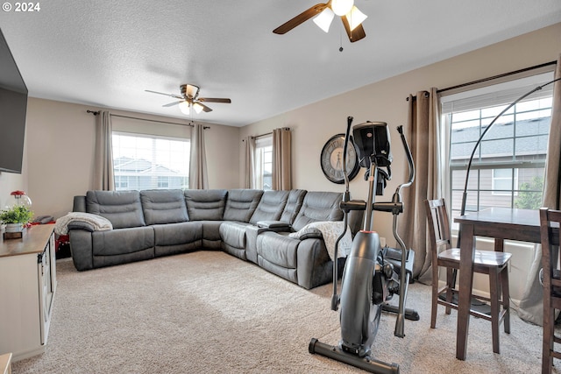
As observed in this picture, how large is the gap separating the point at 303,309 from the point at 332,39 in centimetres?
239

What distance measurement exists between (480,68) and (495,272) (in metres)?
1.97

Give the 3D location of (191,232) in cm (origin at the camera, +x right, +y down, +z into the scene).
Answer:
(-140, 72, 426)

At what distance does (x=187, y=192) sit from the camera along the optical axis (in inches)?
198

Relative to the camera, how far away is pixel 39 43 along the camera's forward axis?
2459mm

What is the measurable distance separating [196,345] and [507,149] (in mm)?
3133

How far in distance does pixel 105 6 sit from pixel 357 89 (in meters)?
2.86

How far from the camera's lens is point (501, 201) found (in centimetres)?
260

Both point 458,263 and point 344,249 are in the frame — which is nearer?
point 458,263

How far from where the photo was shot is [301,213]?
3.82 m

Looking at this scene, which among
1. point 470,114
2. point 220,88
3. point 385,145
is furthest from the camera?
point 220,88

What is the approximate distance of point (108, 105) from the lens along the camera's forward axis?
4.47 metres

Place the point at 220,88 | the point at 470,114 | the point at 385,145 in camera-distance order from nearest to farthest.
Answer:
the point at 385,145 → the point at 470,114 → the point at 220,88

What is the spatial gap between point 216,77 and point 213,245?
2545 millimetres

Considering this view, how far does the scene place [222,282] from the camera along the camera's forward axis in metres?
2.97

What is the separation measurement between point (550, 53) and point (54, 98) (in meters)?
5.93

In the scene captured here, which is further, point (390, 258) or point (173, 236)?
point (173, 236)

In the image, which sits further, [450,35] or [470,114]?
[470,114]

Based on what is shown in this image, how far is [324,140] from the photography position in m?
4.12

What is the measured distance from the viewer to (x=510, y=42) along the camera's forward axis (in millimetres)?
2404

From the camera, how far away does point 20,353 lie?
166 centimetres

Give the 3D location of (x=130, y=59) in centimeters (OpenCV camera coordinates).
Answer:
(-155, -131, 280)

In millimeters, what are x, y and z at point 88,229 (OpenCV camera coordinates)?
(-2424, 532, 3426)
